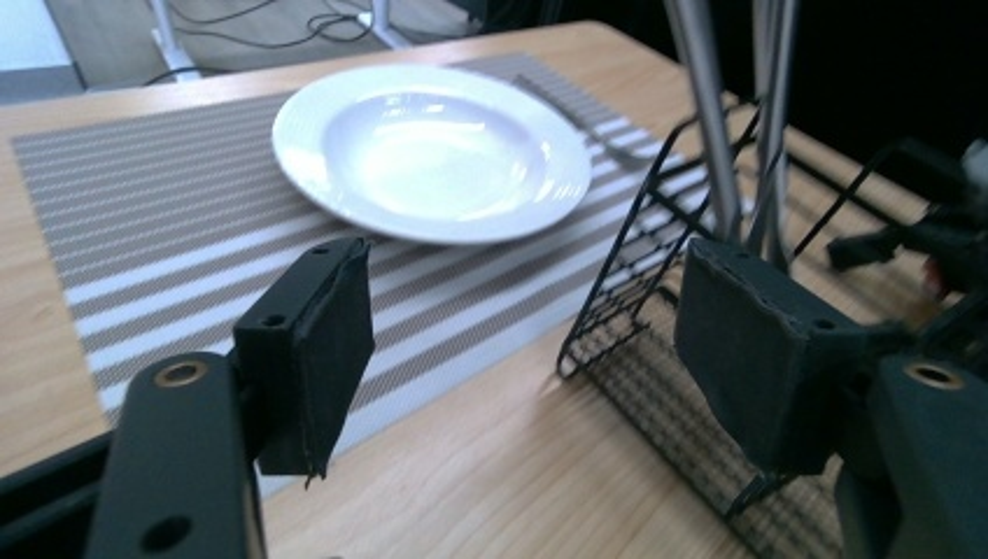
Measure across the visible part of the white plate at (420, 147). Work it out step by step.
Real size ≈ 20.5 cm
Opposite edges: (276, 154), (588, 154)
Size in pixels = 588 - 276 = 312 px
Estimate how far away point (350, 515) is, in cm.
20.3
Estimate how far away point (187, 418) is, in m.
0.061
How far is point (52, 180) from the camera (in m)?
0.301
